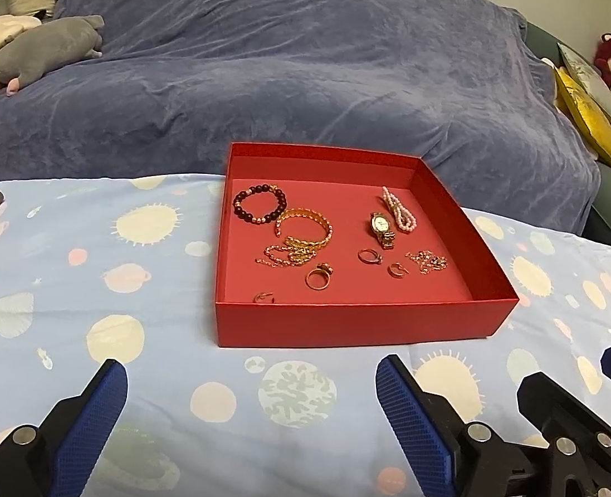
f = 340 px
In the real scene, pixel (8,183) and pixel (227,150) are separated by 50.6 centimeters, point to point.
The estimated depth of pixel (227,150) from the camera is 77.6 centimeters.
Measured point to point, pixel (303,142) and pixel (68,125) are 59.8 centimeters apart.
